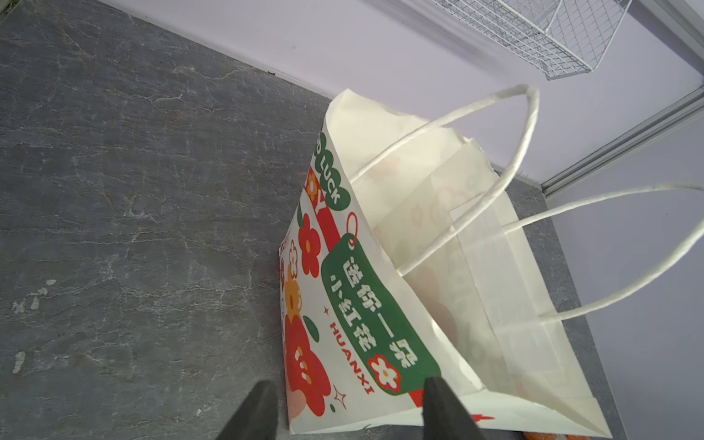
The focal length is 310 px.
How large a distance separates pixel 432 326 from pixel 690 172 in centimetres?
86.5

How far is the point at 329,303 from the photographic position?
8.67 inches

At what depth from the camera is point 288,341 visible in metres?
0.308

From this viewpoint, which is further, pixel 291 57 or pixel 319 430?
pixel 291 57

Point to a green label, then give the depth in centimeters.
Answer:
[375,318], 18.6 centimeters

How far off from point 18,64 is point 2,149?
122 millimetres

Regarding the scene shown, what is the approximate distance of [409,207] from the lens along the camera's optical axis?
341 mm

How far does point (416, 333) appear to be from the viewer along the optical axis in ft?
0.551

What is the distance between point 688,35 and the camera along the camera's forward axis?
0.541m

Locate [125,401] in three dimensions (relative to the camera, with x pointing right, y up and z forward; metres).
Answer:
(-0.219, -0.164, 0.291)

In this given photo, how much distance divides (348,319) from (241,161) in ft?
1.115

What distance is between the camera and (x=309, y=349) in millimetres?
263

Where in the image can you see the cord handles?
(529, 127)

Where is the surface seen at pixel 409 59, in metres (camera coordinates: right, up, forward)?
(0.109, 0.288, 0.599)

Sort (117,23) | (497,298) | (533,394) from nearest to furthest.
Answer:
(533,394) → (497,298) → (117,23)

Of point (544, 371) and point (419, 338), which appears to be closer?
point (419, 338)

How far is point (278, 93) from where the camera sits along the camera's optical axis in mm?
562

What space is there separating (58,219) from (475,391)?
0.425 metres

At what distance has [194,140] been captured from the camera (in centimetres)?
44.3
